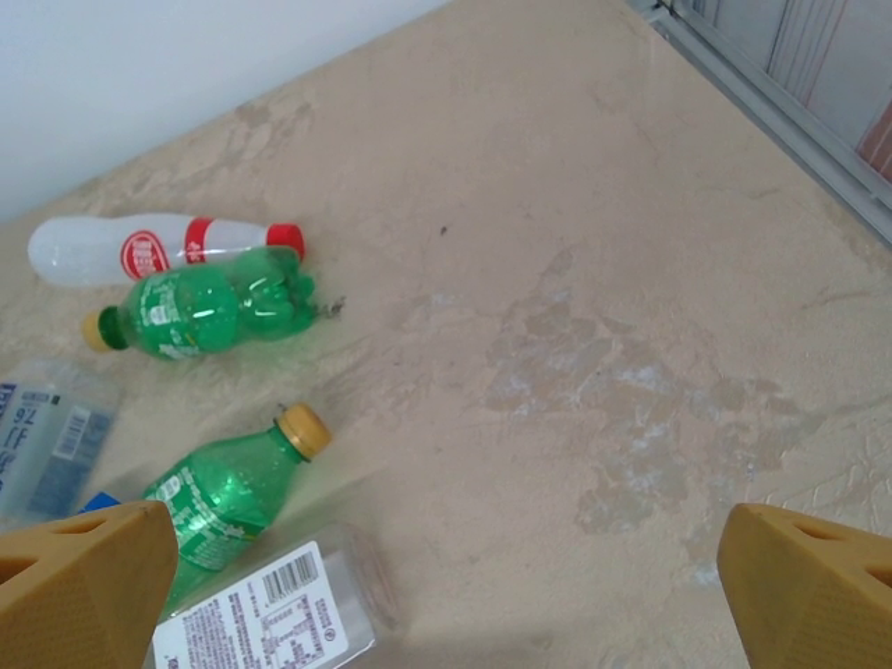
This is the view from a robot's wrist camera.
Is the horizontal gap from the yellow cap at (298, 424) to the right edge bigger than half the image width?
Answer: yes
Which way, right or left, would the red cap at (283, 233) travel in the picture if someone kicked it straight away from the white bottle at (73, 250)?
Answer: right
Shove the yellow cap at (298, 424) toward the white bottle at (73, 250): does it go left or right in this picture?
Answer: left
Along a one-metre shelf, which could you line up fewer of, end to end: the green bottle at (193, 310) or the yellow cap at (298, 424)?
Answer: the green bottle
